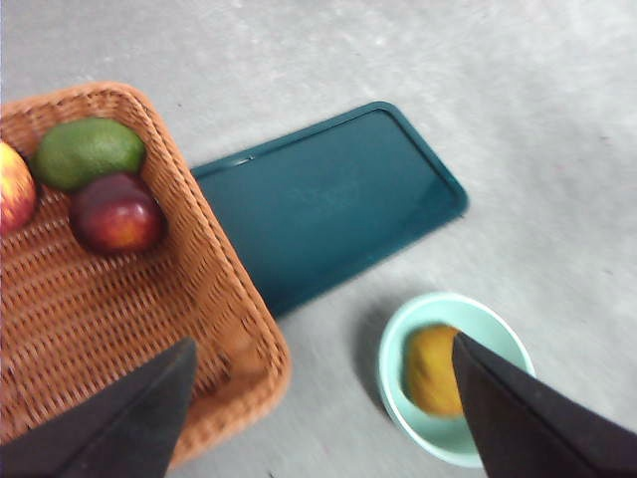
Question: For my depth test, please say which of the teal plate at (x=328, y=205) and the avocado at (x=88, y=152) is the farther object.
Answer: That's the teal plate.

Question: Could you tell me how far apart the avocado at (x=88, y=152) and the teal plate at (x=328, y=205) really are, in inches?
Answer: ~8.1 inches

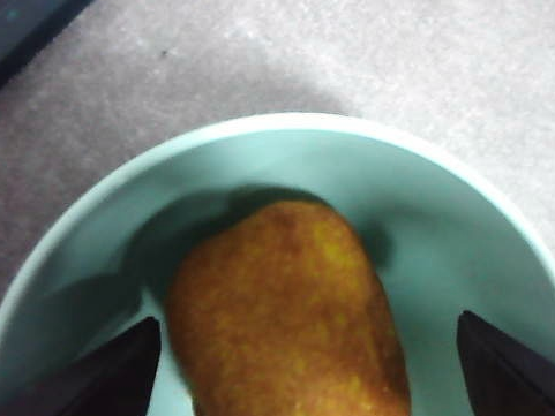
Question: For my depth test, please say which of the spot at (x=58, y=195) and the golden oval fruit at (x=287, y=341) is the farther object.
Answer: That's the spot at (x=58, y=195).

Question: Could you tell me how far apart the spot at (x=362, y=281) and the golden oval fruit at (x=287, y=341) really are, in inches?
Answer: ~0.9 inches

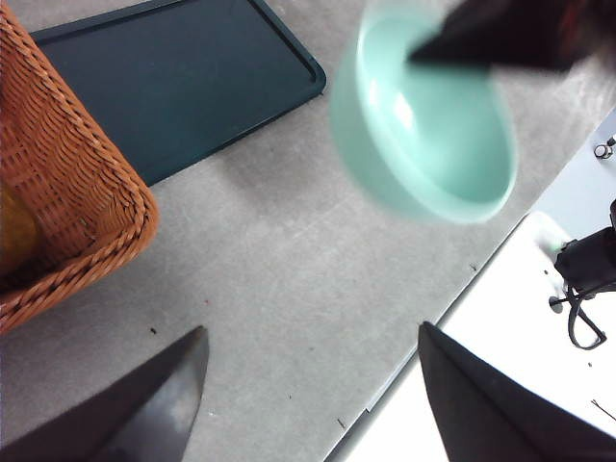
Question: For my depth test, please say which of the plate at (x=173, y=78) and the bowl at (x=432, y=125) is the farther object.
Answer: That's the plate.

Question: Could you tell me how far apart the plate at (x=173, y=78) and the basket at (x=67, y=183) really are, in inches?
Answer: ~5.9 inches

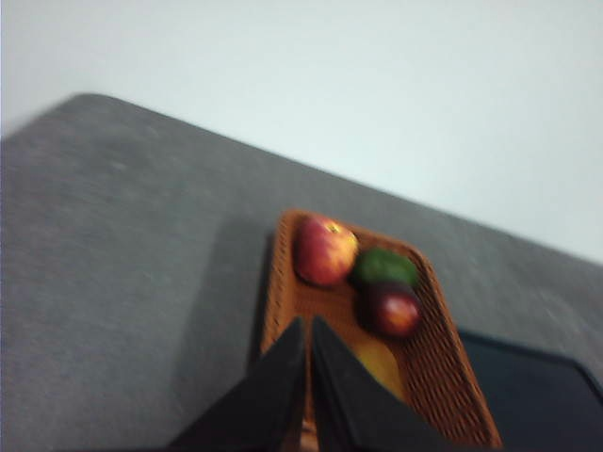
Question: For my depth test, please say which of the spot at (x=224, y=62) and the green fruit at (x=383, y=266) is the farther object.
Answer: That's the spot at (x=224, y=62).

Question: Could you tell me how far apart the dark red fruit at (x=394, y=310) and the spot at (x=513, y=75) really are, in inches?
Answer: ~20.0 inches

